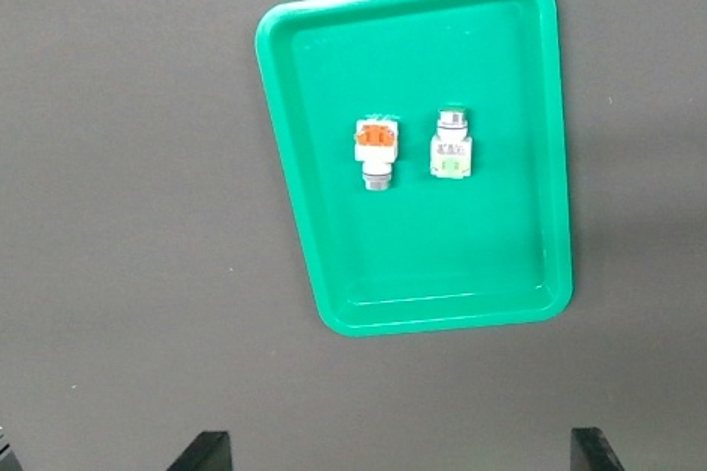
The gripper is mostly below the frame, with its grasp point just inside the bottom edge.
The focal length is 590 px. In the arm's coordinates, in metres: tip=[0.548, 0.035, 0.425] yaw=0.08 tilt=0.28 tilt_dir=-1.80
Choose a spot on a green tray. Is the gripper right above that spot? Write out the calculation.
Green tray: pixel (430, 253)
Where the gripper would land: (466, 164)
Offset right in the picture ≈ -0.038 m
Offset up in the picture ≈ -0.101 m
Picture right, in the arm's axes = (cos(yaw), sin(yaw)) = (cos(0.08), sin(0.08)) = (0.997, 0.080)
Picture up, in the arm's axes = (-sin(yaw), cos(yaw)) = (-0.080, 0.997)
Move = offset right * picture right + offset up * picture up = -0.038 * (0.997, 0.080) + (-0.101) * (-0.080, 0.997) = (-0.030, -0.104) m
Goal = tip + move = (0.548, 0.035) + (-0.030, -0.104) = (0.518, -0.069) m
Length of the move = sqrt((-0.030)^2 + (-0.104)^2) = 0.108 m
Lined up (within 0.02 m)? 0.108 >= 0.02, so no
